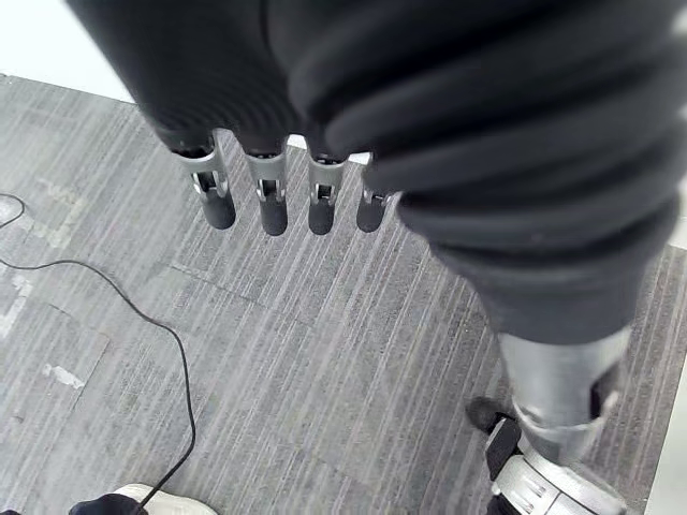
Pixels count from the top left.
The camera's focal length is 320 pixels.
Input: What distance separates the point at 296,378 from the camera in m? Digits only.
Output: 0.645
Input: How far from the camera would you say the point at 357,402 is in m? Digits only.
Output: 0.611
Input: What depth does the camera see the point at 107,291 at in m? Digits only.
Output: 0.794
Input: Depth ordering question: the point at 120,64 in front of the point at 507,407 relative to the camera?
Output: Yes
Input: Find the depth of the point at 127,108. (in m) Digits only.
Output: 0.945
